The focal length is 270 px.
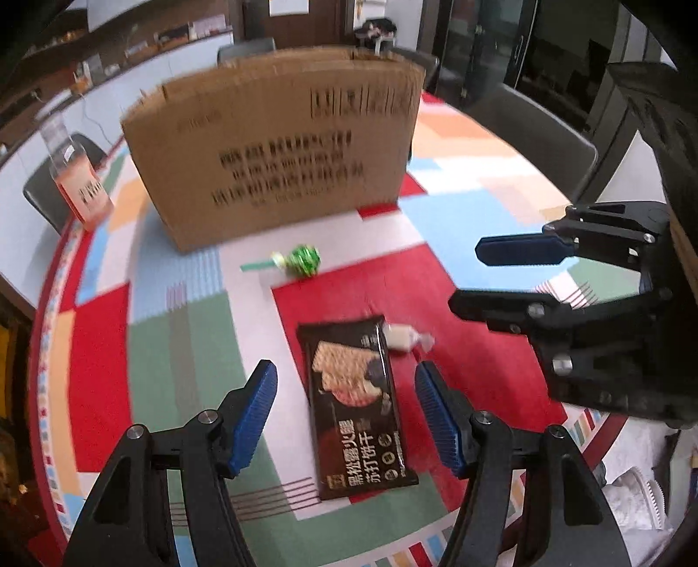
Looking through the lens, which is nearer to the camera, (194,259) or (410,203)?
(194,259)

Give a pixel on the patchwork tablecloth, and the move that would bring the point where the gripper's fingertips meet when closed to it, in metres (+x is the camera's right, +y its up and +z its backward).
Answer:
[183, 349], offset (-0.129, -0.007, -0.053)

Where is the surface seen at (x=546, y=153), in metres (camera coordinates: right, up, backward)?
(0.465, 0.332, -0.425)

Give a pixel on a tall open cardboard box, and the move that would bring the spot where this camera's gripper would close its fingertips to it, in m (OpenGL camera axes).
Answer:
(279, 161), offset (-0.051, 0.140, -0.056)

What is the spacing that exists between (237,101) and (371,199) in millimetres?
160

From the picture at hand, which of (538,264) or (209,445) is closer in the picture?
(209,445)

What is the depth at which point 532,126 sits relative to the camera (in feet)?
1.427

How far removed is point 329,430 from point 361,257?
147mm

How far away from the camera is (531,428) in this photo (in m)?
0.158

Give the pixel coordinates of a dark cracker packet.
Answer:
(356,405)

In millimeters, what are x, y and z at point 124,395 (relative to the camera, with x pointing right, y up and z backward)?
(-185, -83, -156)

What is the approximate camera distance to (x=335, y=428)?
149 millimetres

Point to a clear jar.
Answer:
[74, 174]

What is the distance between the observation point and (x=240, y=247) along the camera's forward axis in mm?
238

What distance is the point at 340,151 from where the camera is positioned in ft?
0.646

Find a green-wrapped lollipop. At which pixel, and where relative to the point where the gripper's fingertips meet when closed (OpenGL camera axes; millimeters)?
[301,261], offset (-34, 62, -76)

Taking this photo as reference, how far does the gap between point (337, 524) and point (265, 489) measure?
53 mm

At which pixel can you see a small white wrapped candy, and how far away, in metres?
(406,339), 0.185 metres

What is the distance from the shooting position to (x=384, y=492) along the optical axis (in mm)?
139

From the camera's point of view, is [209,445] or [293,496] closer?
[209,445]

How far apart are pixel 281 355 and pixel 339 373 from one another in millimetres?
48

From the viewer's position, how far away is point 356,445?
0.144m

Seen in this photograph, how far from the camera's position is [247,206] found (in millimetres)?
211
